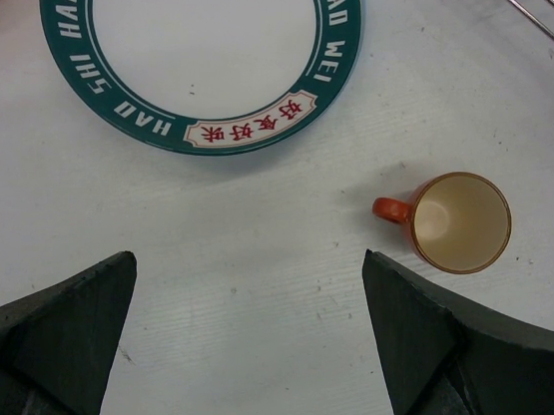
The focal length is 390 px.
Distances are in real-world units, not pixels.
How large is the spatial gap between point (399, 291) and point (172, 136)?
0.570 ft

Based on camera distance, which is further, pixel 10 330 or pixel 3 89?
pixel 3 89

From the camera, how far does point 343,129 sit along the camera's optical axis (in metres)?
0.300

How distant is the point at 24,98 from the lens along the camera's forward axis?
0.291 meters

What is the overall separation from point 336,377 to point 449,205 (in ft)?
0.514

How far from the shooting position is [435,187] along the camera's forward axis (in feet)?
0.907

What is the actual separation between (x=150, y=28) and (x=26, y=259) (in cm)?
19.6

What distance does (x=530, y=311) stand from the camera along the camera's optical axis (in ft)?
1.000

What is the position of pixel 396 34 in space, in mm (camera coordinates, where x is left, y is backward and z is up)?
(-92, -301, 132)

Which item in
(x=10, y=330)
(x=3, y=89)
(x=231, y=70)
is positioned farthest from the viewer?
(x=3, y=89)

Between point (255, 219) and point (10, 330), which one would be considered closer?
point (10, 330)

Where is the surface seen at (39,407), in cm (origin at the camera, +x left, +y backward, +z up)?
(5.4, -8.5, -4.5)

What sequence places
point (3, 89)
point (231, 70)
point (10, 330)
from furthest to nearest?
1. point (3, 89)
2. point (231, 70)
3. point (10, 330)

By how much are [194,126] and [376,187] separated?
14.5 centimetres

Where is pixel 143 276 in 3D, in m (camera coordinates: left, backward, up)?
(0.103, -0.295, -0.053)

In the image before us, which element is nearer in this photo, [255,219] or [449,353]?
[449,353]

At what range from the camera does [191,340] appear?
0.296m

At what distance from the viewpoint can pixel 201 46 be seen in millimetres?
263

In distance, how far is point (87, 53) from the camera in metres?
0.237

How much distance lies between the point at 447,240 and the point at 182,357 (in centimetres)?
22.0

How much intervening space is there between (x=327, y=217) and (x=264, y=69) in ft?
0.386

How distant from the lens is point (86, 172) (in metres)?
0.293

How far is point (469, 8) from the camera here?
11.89 inches
